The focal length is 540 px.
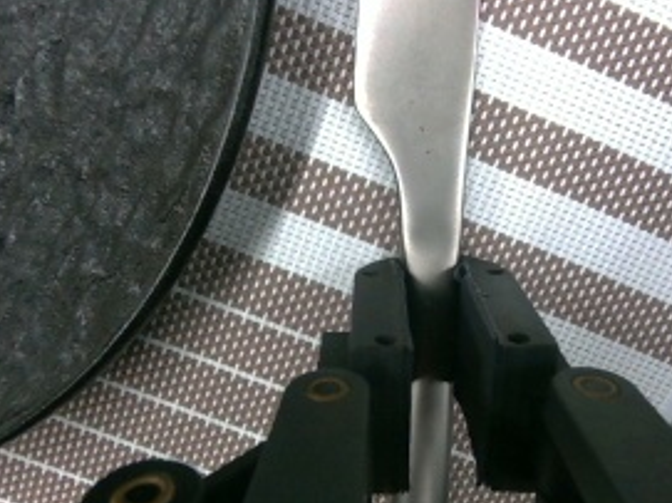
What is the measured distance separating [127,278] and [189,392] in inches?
1.44

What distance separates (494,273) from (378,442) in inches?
1.41

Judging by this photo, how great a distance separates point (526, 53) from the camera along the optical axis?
0.103 meters

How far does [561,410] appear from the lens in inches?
2.44

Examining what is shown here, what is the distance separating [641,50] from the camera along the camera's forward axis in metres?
0.101

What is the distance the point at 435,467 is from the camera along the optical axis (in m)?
0.096

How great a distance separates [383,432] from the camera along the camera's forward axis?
0.242 ft

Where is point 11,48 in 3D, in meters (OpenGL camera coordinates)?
(-0.056, 0.035, -0.098)

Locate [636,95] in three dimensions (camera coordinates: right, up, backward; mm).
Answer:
(60, 31, -102)

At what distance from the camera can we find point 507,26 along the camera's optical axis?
0.337 ft

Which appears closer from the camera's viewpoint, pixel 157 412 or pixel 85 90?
pixel 85 90

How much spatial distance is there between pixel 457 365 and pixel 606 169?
52mm

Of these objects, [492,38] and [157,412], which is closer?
[492,38]

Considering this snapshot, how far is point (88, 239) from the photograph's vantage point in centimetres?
10.3

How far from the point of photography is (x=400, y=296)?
8.5cm

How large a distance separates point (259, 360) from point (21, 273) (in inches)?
1.96

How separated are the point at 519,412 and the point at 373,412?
0.066 feet

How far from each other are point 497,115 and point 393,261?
0.122 feet

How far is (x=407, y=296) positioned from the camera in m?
0.095

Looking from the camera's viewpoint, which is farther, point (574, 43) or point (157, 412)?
point (157, 412)

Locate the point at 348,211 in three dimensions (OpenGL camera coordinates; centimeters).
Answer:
(0.3, 0.8, -11.5)
